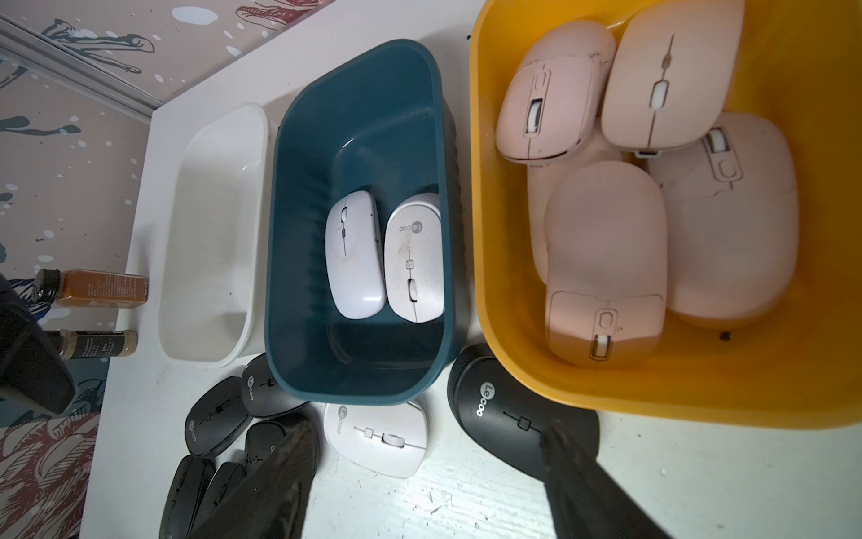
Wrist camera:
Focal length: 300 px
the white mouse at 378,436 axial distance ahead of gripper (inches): 3.4
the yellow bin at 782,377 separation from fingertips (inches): 6.7
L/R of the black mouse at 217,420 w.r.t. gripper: left
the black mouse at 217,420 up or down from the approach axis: down
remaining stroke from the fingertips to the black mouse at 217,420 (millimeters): 152
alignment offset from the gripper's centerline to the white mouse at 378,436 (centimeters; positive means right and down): (-3.9, 12.1)
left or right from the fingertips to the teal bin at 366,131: left
